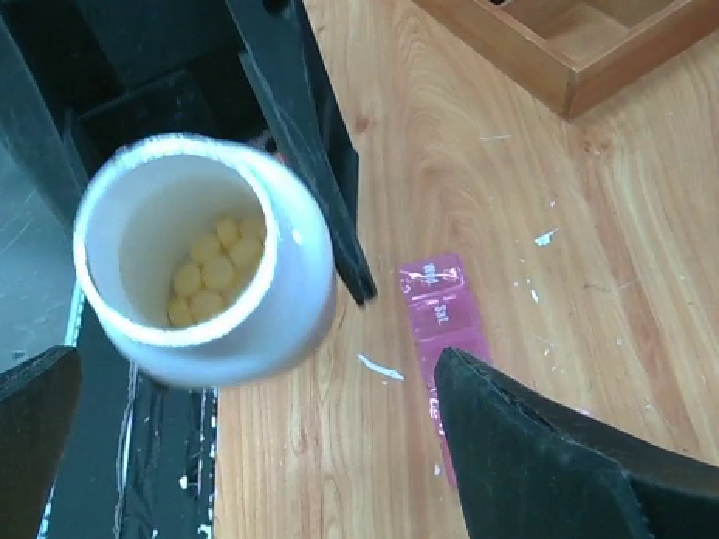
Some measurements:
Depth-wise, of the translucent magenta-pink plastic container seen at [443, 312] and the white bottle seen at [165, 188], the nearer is the white bottle.
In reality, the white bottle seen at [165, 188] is 5.1 cm wide.
